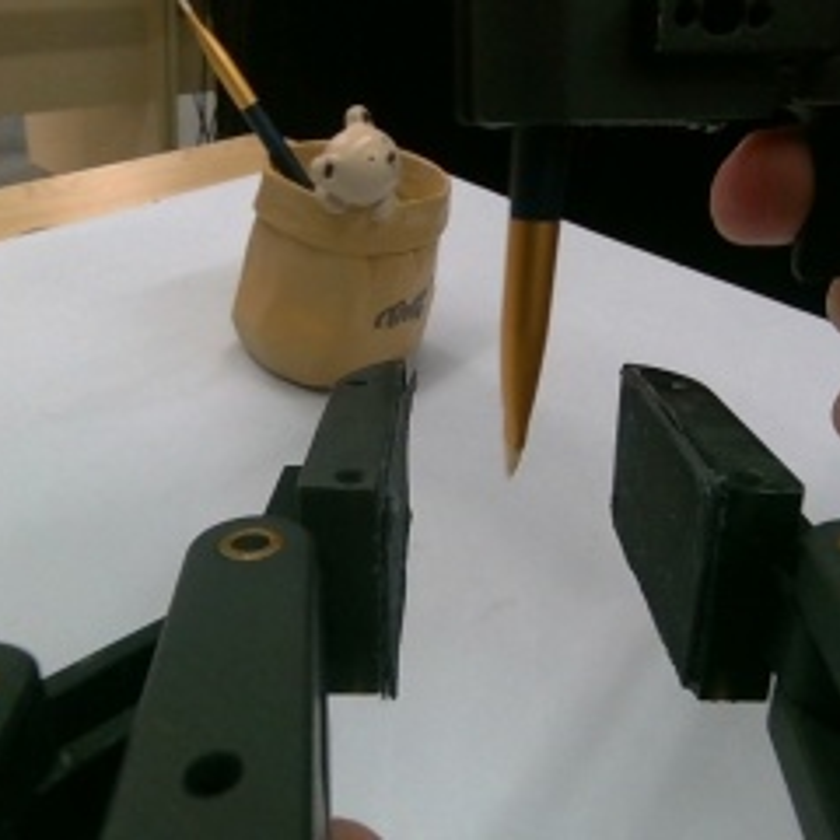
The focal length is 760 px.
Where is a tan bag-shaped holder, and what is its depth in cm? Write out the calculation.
Position in the image: (330, 306)
Edges: (248, 250), (431, 282)
Span in pixels = √((431 − 248)² + (282 − 250)²) = 186 px
True span ≈ 7.2 cm
Distance = focal length × true span / span in pixels = 760 × 7.2 / 186 = 29.4 cm
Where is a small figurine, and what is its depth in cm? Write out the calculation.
Position in the image: (358, 166)
Edges: (350, 207), (365, 110)
Span in pixels = √((365 − 350)² + (207 − 110)²) = 98 px
True span ≈ 3.4 cm
Distance = focal length × true span / span in pixels = 760 × 3.4 / 98 = 26.4 cm
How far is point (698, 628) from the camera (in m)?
0.08
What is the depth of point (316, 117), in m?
1.30
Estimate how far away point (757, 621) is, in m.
0.08
